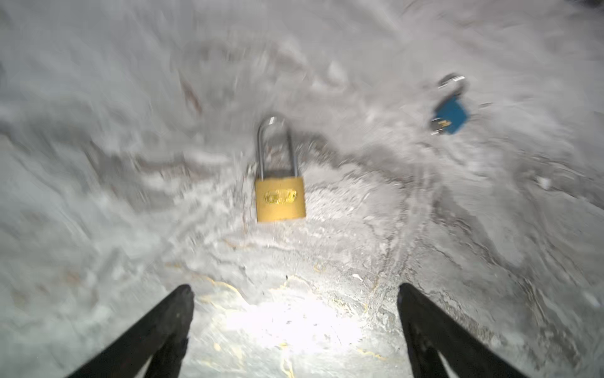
Q1. With respect to the gripper, is the small blue padlock @ 450,118 located on the left or on the right?
A1. Confirmed: right.

Q2. Is the brass padlock @ 280,193 still farther away than 7 centimeters along the line the tool tip is pointing?
A2. Yep

Q3. Determine if the brass padlock @ 280,193 is positioned left of the end effector.
A3. Yep

Q4. How far forward until the jaws are level with the small blue padlock @ 450,118 in cm?
A4. About 23.1 centimeters.

Q5. To get the small blue padlock @ 450,118 straight ahead of the gripper, up or down in its camera view?
A5. Camera frame says up.

